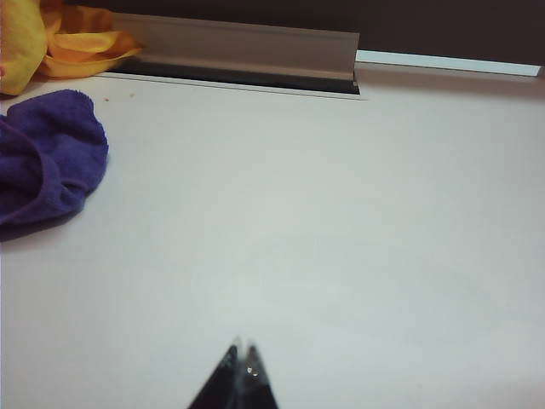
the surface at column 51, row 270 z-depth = 26 cm.
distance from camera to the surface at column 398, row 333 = 24 cm.
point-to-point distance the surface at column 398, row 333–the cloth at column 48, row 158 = 27 cm.
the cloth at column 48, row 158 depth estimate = 28 cm.
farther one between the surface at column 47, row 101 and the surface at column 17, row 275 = The surface at column 47, row 101.
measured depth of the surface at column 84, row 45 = 51 cm.
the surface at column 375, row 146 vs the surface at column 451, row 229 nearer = The surface at column 451, row 229.
